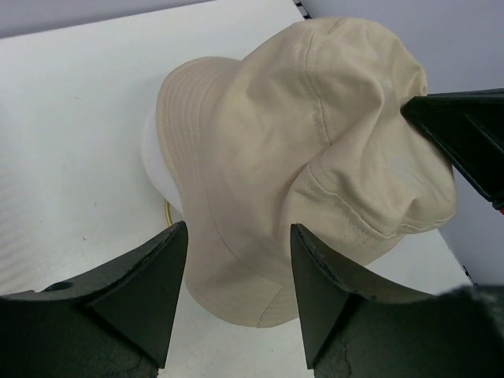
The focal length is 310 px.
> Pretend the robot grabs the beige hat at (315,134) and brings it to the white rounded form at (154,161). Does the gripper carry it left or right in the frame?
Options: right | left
left
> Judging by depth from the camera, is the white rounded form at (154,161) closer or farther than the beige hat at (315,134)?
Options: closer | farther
farther
